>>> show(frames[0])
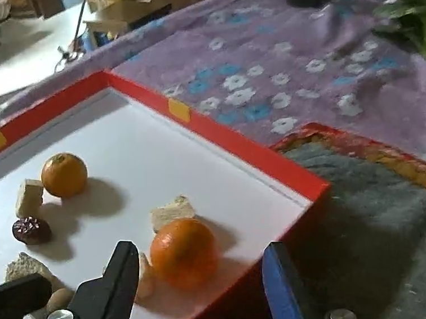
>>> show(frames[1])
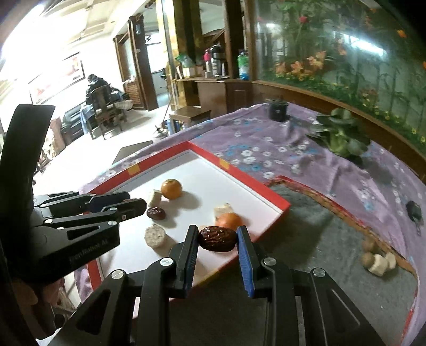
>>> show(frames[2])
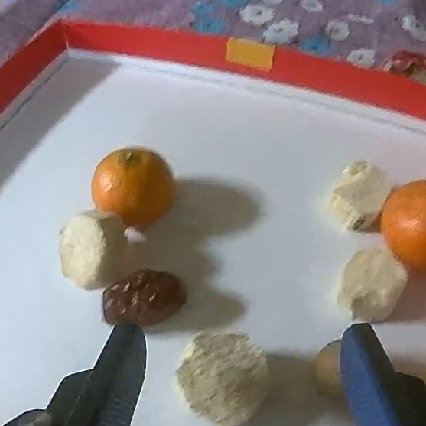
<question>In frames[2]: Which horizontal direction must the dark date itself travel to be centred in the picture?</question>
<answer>Right</answer>
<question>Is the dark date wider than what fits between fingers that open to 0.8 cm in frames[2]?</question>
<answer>Yes</answer>
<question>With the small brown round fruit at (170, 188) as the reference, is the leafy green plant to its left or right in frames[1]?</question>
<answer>Right</answer>
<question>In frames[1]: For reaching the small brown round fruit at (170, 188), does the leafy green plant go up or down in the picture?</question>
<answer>Down</answer>
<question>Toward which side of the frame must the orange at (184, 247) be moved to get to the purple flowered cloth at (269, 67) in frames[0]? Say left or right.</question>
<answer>Right</answer>
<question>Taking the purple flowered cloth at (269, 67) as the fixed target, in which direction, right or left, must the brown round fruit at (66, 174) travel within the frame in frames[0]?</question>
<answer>Right</answer>
